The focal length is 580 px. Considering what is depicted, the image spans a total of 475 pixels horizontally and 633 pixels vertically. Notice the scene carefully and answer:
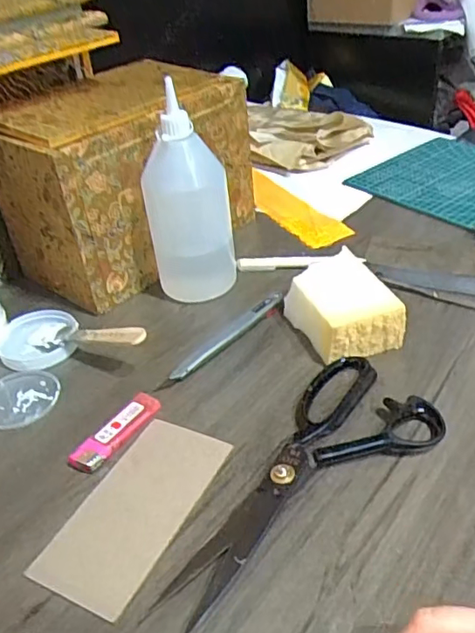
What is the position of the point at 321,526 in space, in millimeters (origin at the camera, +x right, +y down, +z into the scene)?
(53, 132, 363)

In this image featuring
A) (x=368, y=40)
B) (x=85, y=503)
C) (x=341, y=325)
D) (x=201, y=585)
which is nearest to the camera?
(x=201, y=585)

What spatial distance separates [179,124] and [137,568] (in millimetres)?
346

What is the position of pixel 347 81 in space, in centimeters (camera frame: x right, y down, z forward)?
(24.9, -52.7, 130.0)

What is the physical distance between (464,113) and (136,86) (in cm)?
101.9

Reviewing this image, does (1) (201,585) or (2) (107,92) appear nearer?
(1) (201,585)

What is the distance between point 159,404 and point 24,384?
0.121 m

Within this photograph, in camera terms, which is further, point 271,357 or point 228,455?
point 271,357

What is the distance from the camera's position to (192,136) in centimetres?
50.2

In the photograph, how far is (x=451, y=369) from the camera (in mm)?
470

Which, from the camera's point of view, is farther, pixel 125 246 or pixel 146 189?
pixel 125 246

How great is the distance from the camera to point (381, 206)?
2.314ft

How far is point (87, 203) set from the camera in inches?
19.95

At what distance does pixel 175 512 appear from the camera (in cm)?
38.2

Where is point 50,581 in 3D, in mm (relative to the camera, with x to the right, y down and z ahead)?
(-111, 158, 348)

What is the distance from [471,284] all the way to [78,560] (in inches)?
16.75

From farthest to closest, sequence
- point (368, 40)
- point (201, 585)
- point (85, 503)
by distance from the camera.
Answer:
point (368, 40) → point (85, 503) → point (201, 585)

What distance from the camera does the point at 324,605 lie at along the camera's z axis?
0.322m

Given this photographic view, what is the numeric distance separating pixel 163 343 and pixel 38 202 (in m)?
0.168

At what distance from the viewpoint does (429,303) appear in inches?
21.23

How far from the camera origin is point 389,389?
45.4 centimetres

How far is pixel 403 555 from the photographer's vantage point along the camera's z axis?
34.0 centimetres

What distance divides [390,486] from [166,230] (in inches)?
11.54
